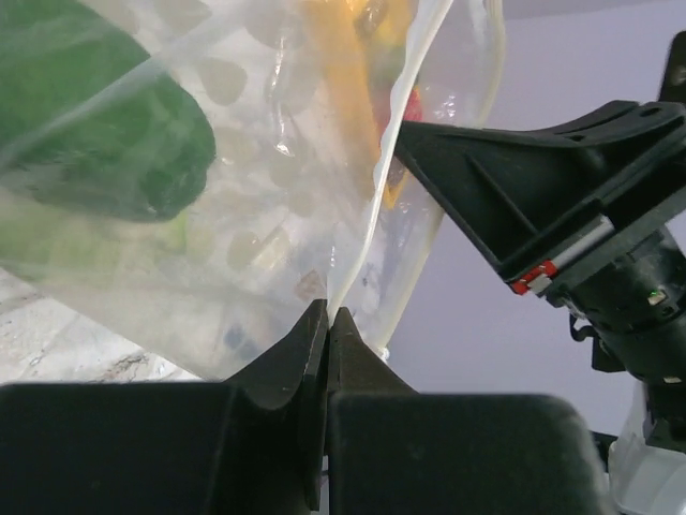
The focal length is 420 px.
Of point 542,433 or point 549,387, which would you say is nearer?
point 542,433

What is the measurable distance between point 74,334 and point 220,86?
213 mm

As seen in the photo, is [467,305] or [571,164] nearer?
[571,164]

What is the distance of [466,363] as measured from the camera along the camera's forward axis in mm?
870

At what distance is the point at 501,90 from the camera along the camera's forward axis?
2.782 ft

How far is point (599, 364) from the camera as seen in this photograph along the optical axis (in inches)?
10.21

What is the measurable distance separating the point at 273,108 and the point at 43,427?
227 mm

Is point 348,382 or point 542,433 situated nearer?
point 542,433

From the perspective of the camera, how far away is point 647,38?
74.7 cm

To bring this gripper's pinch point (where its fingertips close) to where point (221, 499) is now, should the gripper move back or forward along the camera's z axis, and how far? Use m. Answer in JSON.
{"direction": "back", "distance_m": 0.113}

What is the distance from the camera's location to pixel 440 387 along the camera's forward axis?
0.896 meters

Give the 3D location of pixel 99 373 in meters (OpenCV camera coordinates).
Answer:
(-0.195, 0.088, 0.328)

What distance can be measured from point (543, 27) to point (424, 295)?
583 mm

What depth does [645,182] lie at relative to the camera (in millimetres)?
175

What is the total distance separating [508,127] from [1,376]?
867mm

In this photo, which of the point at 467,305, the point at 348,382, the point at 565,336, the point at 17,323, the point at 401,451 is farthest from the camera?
the point at 467,305

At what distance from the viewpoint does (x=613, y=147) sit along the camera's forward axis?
17.3cm

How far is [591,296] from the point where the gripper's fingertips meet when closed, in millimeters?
138

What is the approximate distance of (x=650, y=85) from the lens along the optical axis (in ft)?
2.447

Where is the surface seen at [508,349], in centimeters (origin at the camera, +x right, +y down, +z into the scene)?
(32.5, 17.3, 83.5)

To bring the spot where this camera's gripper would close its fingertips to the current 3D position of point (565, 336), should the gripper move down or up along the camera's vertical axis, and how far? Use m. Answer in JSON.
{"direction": "down", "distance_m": 0.120}

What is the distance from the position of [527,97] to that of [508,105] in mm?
38

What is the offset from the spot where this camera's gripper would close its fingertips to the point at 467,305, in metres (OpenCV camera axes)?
(0.259, 0.069, 0.721)

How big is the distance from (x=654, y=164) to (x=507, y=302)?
705 mm

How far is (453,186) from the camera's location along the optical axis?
186 mm

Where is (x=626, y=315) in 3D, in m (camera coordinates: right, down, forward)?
(0.139, 0.026, 0.205)

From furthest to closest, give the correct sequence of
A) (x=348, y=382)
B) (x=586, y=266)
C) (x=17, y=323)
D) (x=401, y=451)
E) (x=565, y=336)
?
(x=565, y=336), (x=17, y=323), (x=586, y=266), (x=348, y=382), (x=401, y=451)
